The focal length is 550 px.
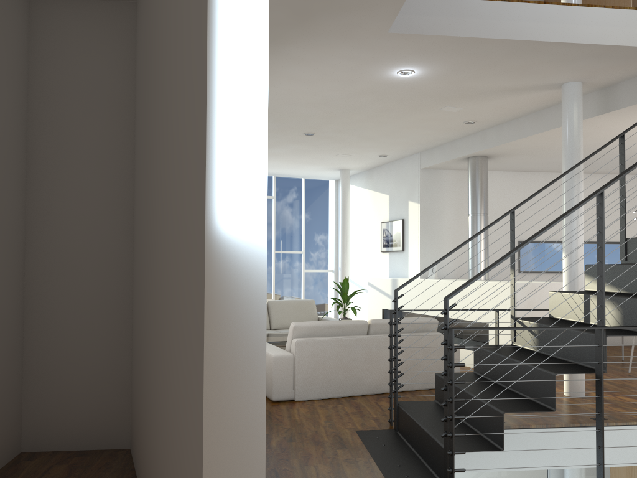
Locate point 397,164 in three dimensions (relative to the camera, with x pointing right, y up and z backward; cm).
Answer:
(105, 118, -733)

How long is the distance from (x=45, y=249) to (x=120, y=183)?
1.72ft

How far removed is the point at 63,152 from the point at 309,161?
473 centimetres

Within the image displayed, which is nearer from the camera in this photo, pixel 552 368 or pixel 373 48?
pixel 552 368

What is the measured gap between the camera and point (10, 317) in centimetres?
273

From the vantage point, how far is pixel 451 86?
4.36 metres

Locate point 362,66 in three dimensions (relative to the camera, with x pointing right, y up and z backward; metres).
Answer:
(0.32, 1.33, -3.94)

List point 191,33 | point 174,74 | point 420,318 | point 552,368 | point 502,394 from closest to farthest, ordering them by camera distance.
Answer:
point 191,33 → point 174,74 → point 552,368 → point 502,394 → point 420,318

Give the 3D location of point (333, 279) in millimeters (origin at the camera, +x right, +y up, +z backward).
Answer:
(249, -419, -9003)

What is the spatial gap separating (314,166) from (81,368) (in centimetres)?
536

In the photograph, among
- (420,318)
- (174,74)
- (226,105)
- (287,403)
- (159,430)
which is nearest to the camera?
(226,105)

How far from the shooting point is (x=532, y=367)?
2674 millimetres

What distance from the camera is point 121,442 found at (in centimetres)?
293

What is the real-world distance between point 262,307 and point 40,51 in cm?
252

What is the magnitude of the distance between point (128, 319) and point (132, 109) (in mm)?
1130

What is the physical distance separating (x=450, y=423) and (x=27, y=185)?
7.97 ft

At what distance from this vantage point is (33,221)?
9.54ft

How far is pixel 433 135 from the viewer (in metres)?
5.95

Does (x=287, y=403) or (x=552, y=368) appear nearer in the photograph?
(x=552, y=368)

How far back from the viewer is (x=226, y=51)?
117cm

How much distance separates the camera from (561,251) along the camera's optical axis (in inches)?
280

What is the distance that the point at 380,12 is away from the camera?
311 cm

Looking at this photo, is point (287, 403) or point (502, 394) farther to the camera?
point (287, 403)
